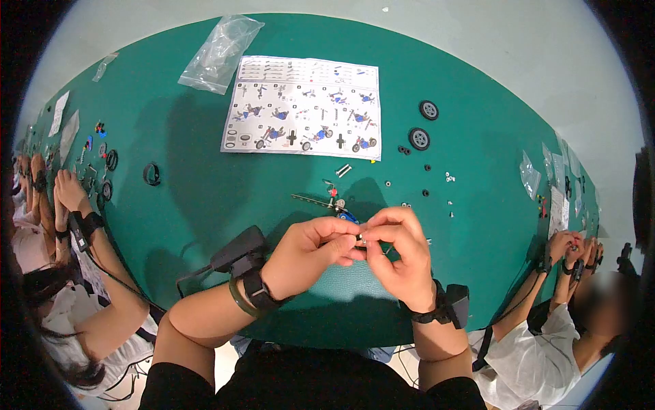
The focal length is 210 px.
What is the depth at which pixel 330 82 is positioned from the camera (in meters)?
0.29

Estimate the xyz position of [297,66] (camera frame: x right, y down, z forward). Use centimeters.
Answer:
(-5.1, -21.3, 28.4)

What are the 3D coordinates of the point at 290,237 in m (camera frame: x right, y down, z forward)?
(-0.040, 0.038, 0.213)

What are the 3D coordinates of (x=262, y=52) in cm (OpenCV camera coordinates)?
(-11.6, -25.6, 28.4)

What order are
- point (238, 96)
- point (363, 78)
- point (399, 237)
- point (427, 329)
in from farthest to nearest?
1. point (363, 78)
2. point (238, 96)
3. point (427, 329)
4. point (399, 237)

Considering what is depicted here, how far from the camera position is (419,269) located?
0.667 feet

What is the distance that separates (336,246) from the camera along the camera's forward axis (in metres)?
0.22

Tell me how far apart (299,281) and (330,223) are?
0.232ft

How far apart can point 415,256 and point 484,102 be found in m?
0.39

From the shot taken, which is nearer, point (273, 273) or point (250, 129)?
point (273, 273)

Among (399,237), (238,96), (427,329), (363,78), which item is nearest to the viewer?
(399,237)

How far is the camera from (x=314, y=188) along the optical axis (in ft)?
0.93

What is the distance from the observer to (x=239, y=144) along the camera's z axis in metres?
0.27

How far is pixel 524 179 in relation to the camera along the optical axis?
1.083 ft

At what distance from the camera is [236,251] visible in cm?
20.9

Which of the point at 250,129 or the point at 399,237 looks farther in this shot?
the point at 250,129

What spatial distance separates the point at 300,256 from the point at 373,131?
0.675ft

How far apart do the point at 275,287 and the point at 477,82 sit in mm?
541

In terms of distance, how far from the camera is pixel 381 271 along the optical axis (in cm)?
22.0

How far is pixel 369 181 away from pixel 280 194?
124mm

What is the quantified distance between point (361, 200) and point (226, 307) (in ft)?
0.75

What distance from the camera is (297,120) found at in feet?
0.94
